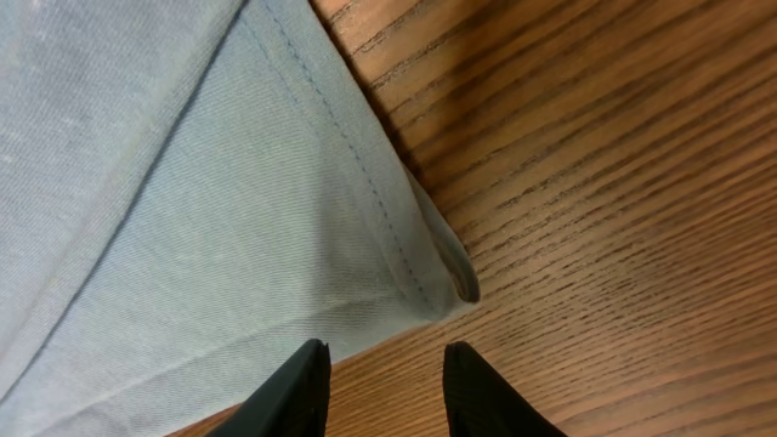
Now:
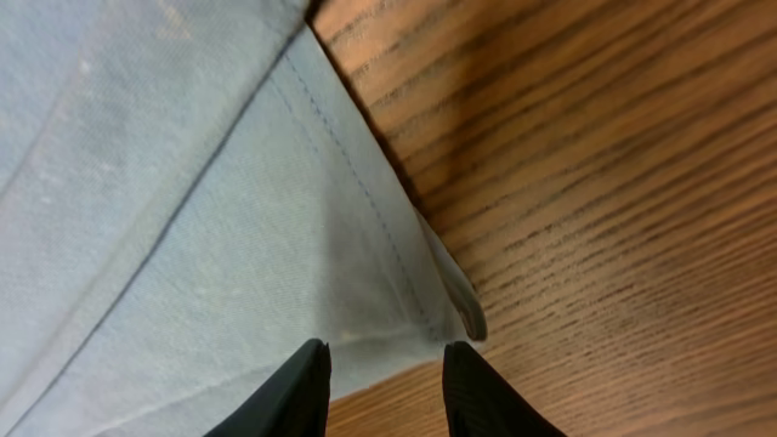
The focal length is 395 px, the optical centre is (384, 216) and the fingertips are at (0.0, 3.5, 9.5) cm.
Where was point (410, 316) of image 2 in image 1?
[399, 277]
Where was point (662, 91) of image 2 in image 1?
[667, 29]
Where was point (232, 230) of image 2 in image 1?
[209, 189]
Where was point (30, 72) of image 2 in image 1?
out of view
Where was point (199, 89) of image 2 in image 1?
[164, 29]
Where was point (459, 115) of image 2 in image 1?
[450, 60]
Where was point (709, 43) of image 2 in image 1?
out of view
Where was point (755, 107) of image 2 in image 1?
[767, 45]
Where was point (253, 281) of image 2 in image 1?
[234, 244]
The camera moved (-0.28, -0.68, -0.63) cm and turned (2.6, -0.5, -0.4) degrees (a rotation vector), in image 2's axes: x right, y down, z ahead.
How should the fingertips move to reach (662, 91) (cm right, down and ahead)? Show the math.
Same point in image 1: (667, 29)
Lens distortion: small
With the camera's turn undone = (667, 29) rotated by (-2.6, 0.5, 0.4) degrees = (668, 51)
Parallax in y = 51 - 91 = -40 px
Pixels from centre = 51 - 216 = -165 px
Depth = (focal length · move down - pixels from centre · move ahead) / parallax = (395 · (-0.68) - (-165) · (-0.63)) / (-40) = (-268.6 - 103.95) / (-40) = -372.55 / (-40) = 9.3 cm
Right of the camera = (x - centre x) · depth / focal length = (662 - 384) · 9.3 / 395 = 6.5 cm
Down from the camera = (y - centre y) · depth / focal length = (91 - 216) · 9.3 / 395 = -2.9 cm
From the fingertips = (right, down, depth) - fingertips = (6.5, -2.9, 9.3) - (0.0, 3.5, 9.5) = (6.5, -6.4, -0.2) cm
Between the fingers? no
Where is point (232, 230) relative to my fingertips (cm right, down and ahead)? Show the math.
Same point in image 1: (209, 189)
Lens distortion: small
With the camera's turn undone = (209, 189) rotated by (-2.6, 0.5, 0.4) degrees = (214, 206)
Parallax in y = 206 - 230 = -24 px
Pixels from centre = 206 - 216 = -10 px
Depth = (focal length · move down - pixels from centre · move ahead) / parallax = (395 · (-0.68) - (-10) · (-0.63)) / (-24) = (-268.6 - 6.3) / (-24) = -274.9 / (-24) = 11.5 cm
Right of the camera = (x - centre x) · depth / focal length = (232 - 384) · 11.5 / 395 = -4.4 cm
Down from the camera = (y - centre y) · depth / focal length = (230 - 216) · 11.5 / 395 = 0.4 cm
From the fingertips = (right, down, depth) - fingertips = (-4.4, 0.4, 11.5) - (0.0, 3.5, 9.5) = (-4.4, -3.1, 2.0) cm
Between the fingers? no
